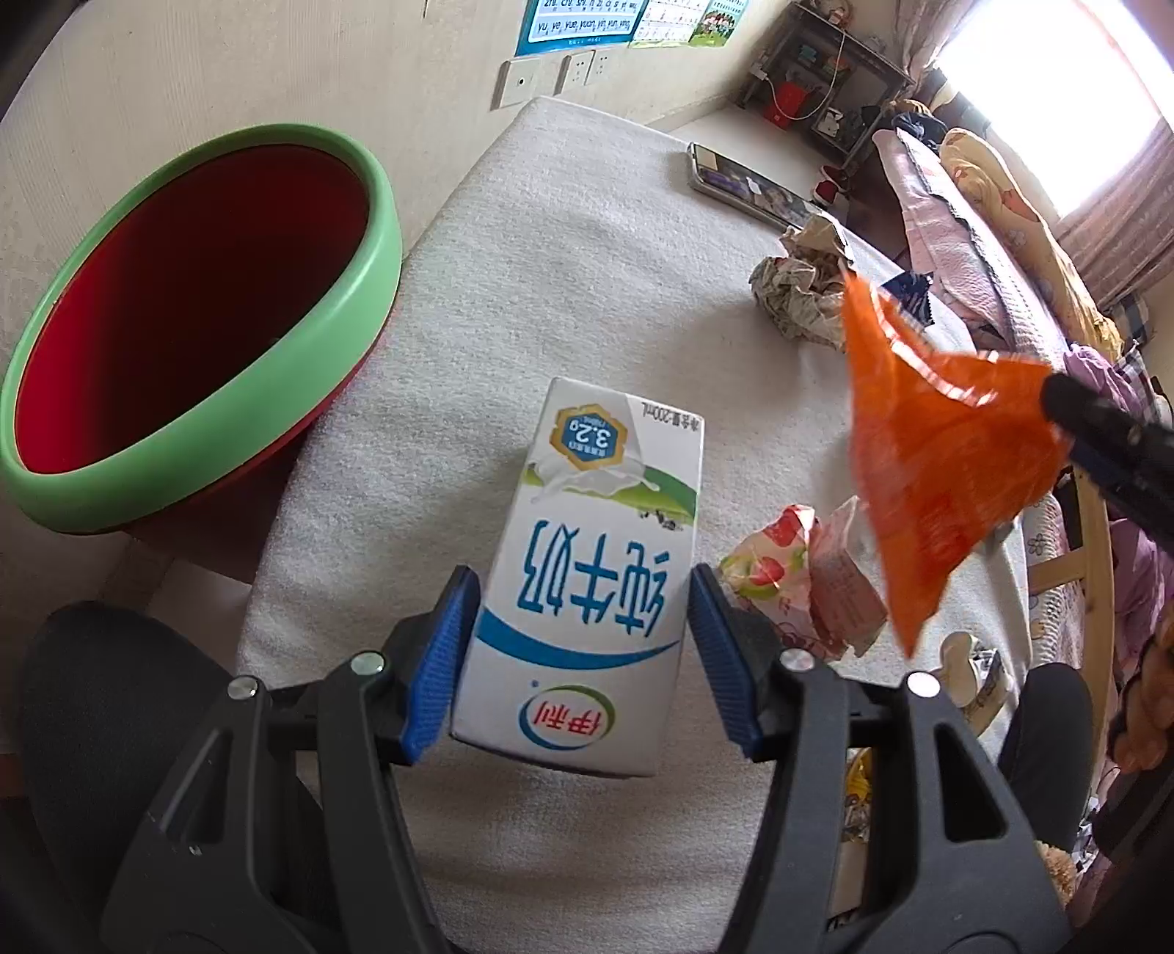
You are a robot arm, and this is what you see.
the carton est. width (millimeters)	50
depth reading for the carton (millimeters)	111
